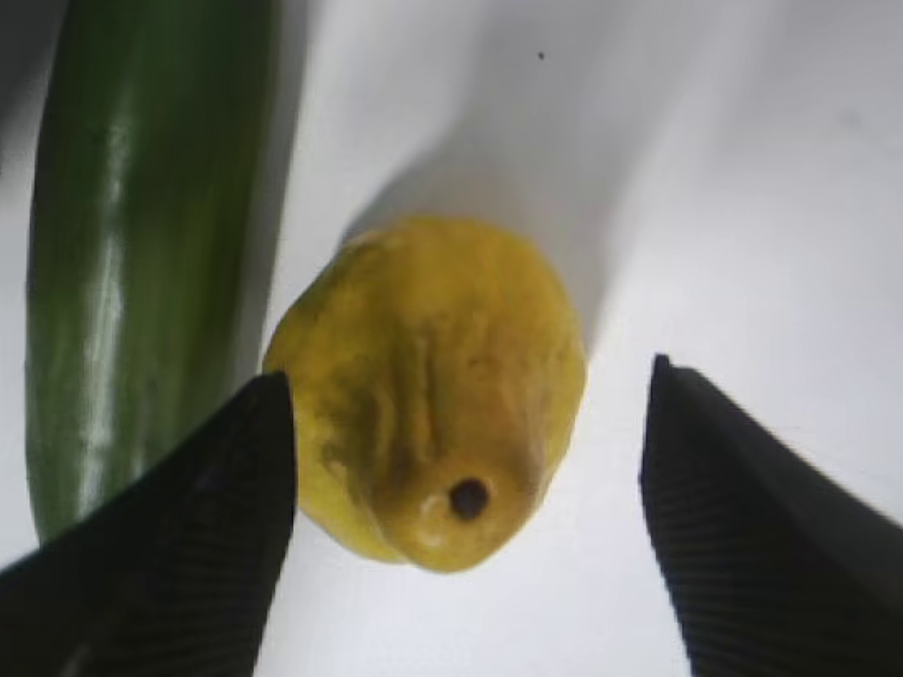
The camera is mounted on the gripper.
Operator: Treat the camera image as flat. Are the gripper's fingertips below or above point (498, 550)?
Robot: above
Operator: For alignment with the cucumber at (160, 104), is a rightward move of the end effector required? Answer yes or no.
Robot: no
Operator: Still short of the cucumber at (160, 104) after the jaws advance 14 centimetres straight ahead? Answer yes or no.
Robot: no
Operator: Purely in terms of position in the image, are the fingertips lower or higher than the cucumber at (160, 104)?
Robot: lower
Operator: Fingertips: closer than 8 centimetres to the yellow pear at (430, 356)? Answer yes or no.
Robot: yes
